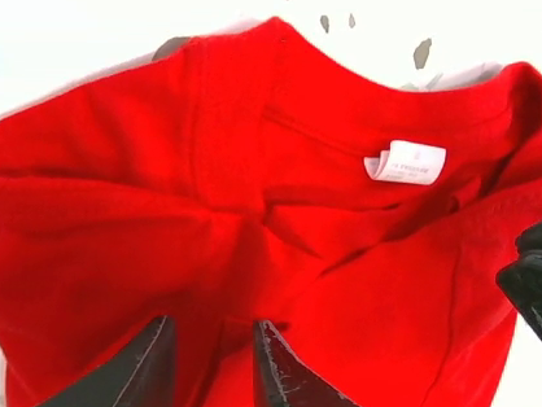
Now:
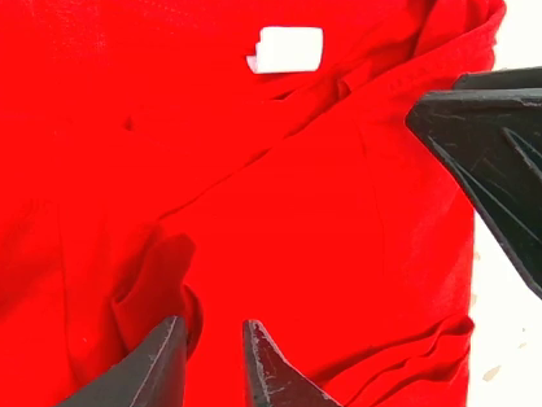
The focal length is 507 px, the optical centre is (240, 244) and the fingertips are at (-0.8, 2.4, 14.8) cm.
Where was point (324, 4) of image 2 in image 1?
[449, 121]
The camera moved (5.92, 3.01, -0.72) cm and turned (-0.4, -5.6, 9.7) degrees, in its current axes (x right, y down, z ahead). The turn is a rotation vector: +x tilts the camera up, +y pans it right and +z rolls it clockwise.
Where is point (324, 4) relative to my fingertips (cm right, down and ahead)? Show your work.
Match in image 1: (449, 121)
Lens distortion: small
With the camera's turn undone = (449, 121) rotated by (0.4, 5.6, -9.7) degrees = (484, 72)
Parallax in x = 484 - 324 = 160 px
Pixels from centre = 484 - 240 = 244 px
Depth = (focal length · move right - pixels from centre · move ahead) / parallax = (507 · 5.92 - 244 · (-0.72)) / 160 = (3001.44 - (-175.68)) / 160 = 3177.12 / 160 = 19.9 cm
Right of the camera = (x - centre x) · depth / focal length = (324 - 240) · 19.9 / 507 = 3.3 cm
Down from the camera = (y - centre y) · depth / focal length = (4 - 244) · 19.9 / 507 = -9.4 cm
Offset = (right, down, depth) - fingertips = (3.3, -9.4, 19.9) - (-0.8, 2.4, 14.8) = (4.1, -11.8, 5.1) cm
Between the fingers? no
